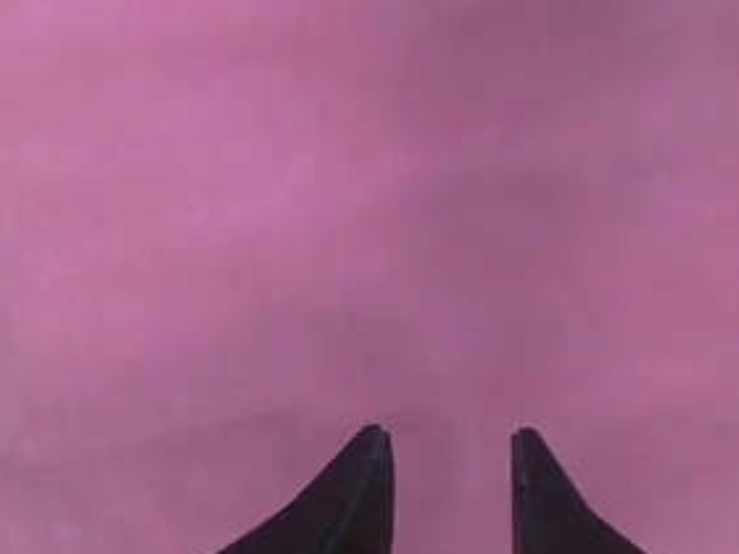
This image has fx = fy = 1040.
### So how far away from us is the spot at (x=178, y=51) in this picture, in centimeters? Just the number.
17.4

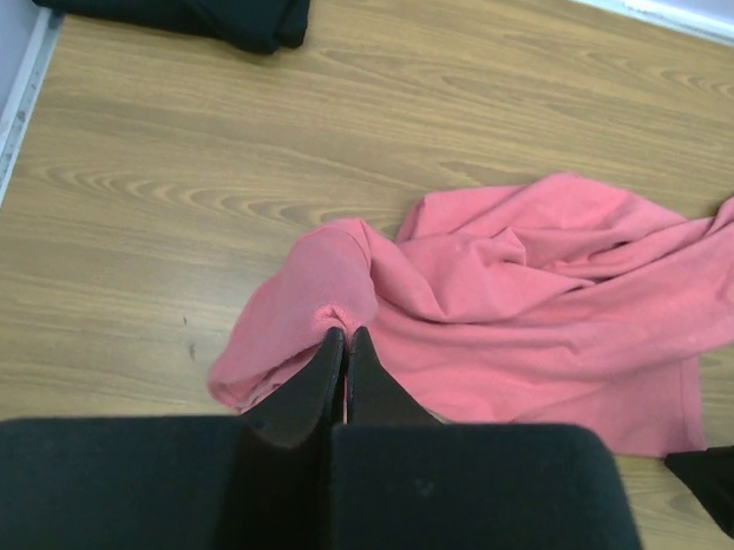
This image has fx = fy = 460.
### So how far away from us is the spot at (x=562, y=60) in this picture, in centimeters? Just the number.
49.6

